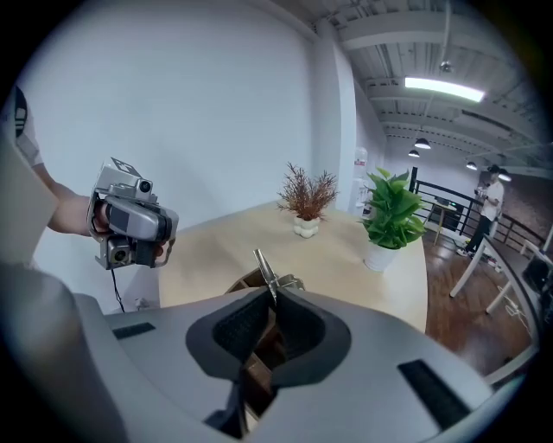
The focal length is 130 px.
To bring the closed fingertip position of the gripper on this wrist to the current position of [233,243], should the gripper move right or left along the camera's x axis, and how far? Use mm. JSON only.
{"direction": "left", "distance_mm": 162}

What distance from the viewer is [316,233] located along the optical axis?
1.832ft

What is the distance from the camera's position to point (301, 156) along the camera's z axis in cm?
113.6

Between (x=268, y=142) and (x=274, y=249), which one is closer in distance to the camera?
(x=274, y=249)

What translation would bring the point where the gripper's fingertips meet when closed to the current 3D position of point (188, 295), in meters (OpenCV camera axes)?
(-0.226, 0.145, 0.180)

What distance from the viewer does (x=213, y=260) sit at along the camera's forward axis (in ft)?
1.376

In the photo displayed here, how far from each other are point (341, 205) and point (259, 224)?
1.217m

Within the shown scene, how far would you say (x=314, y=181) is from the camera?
140.5 centimetres

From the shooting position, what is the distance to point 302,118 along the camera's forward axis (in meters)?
0.997

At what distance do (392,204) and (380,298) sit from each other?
0.762 ft

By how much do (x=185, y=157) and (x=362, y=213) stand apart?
2.361 m

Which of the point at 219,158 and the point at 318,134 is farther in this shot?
the point at 318,134

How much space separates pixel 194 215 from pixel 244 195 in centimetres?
35.5

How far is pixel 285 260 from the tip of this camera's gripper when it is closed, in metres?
0.317

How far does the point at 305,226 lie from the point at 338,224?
23.2 centimetres

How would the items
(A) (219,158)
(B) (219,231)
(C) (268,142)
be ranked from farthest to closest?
(C) (268,142) > (A) (219,158) > (B) (219,231)

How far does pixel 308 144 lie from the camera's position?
45.68 inches

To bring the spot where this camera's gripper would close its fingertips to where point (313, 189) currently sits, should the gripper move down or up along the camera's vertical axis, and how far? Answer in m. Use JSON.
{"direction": "up", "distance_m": 0.175}

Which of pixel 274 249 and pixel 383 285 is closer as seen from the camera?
pixel 383 285

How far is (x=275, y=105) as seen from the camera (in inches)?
30.98

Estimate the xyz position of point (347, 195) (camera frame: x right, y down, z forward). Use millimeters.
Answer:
(934, -337, 1533)

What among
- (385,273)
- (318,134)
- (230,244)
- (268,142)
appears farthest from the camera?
(318,134)

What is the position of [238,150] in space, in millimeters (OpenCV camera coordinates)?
(-233, -453, 743)

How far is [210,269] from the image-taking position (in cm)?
38.2

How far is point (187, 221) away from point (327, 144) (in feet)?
4.572

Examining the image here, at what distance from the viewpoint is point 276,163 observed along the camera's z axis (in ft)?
3.197

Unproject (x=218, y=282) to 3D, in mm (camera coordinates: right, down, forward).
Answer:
(-162, 172, 335)
